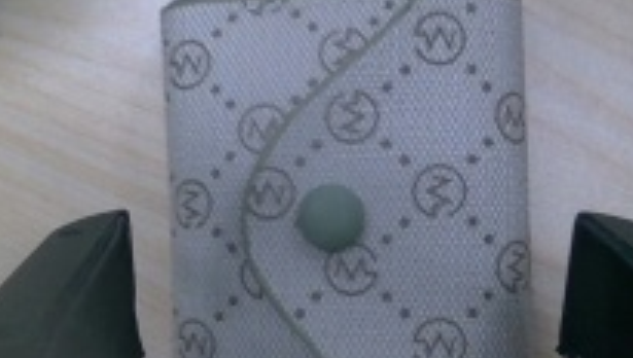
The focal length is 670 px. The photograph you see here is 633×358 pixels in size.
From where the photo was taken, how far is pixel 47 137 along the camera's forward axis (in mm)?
138

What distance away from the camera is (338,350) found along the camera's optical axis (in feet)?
0.340

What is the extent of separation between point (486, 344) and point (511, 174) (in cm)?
2.7

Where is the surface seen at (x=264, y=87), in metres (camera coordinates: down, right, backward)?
(-0.015, -0.009, -0.113)

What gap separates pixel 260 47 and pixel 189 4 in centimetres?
1.5

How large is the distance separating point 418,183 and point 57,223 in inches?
3.03

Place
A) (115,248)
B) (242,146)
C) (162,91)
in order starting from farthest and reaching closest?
1. (162,91)
2. (242,146)
3. (115,248)

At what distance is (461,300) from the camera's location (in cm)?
10.6

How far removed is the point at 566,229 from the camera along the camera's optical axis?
5.11 inches

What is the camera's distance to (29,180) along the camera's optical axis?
0.453 feet

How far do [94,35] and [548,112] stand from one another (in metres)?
0.092

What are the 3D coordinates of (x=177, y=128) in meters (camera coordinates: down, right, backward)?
(-0.009, -0.024, -0.117)

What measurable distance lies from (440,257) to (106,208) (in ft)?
0.230

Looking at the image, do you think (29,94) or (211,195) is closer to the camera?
(211,195)

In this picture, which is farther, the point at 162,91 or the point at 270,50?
the point at 162,91

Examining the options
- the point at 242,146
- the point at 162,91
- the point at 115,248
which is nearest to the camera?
the point at 115,248

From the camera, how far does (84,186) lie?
137mm

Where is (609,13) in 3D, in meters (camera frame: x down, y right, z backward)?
(-0.031, 0.055, -0.131)

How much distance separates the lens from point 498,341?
4.19 inches

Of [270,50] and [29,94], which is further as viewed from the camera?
[29,94]

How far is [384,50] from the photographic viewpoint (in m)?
0.107

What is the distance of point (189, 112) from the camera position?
0.116m

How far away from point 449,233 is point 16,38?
98 millimetres
